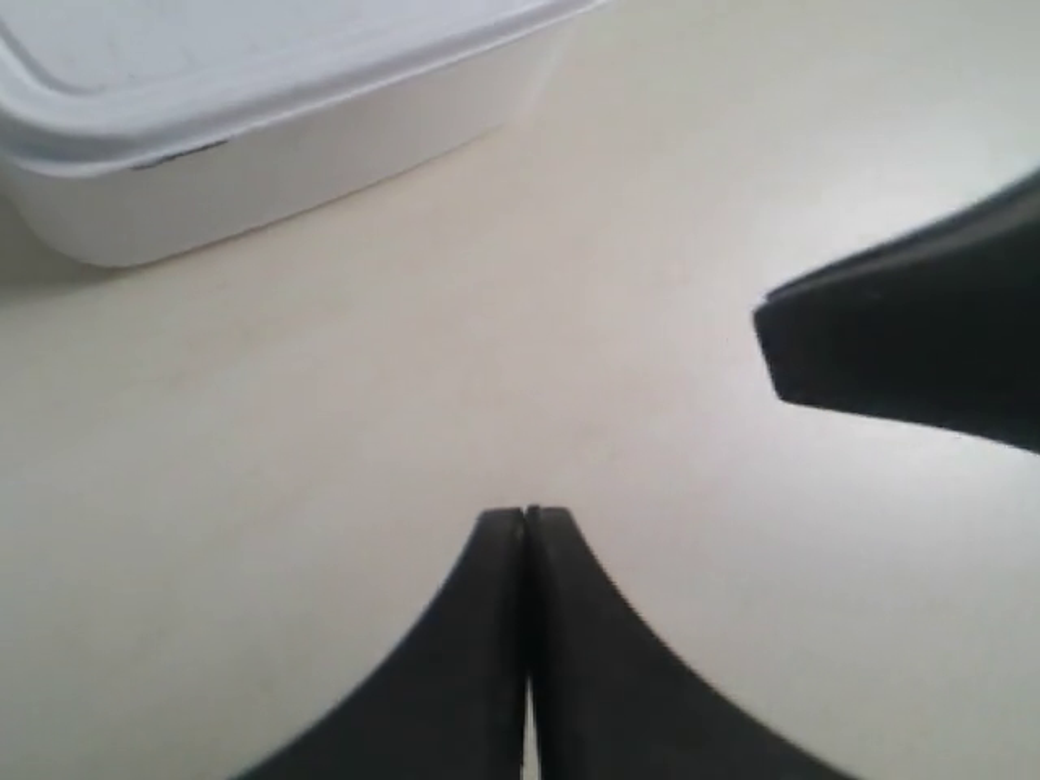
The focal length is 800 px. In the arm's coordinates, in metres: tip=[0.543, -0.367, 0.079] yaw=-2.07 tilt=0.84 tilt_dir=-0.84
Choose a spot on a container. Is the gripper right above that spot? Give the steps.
Container: at (244, 114)
Spot straight below the gripper: (381, 629)
Error right in the picture ≈ -0.052 m
Error up in the picture ≈ 0.110 m
Picture right, in the arm's axes = (cos(yaw), sin(yaw)) = (cos(-2.07), sin(-2.07)) = (-0.479, -0.878)
Picture up, in the arm's axes = (-sin(yaw), cos(yaw)) = (0.878, -0.479)
Move = error right × picture right + error up × picture up = -0.052 × (-0.479, -0.878) + 0.110 × (0.878, -0.479) = (0.121, -0.007) m
Target = tip + move = (0.543, -0.367) + (0.121, -0.007) = (0.664, -0.374) m
Length of the move = √(0.121² + (-0.007)²) = 0.121 m
Lined up (within 0.02 m)? 0.121 ≥ 0.02, so no
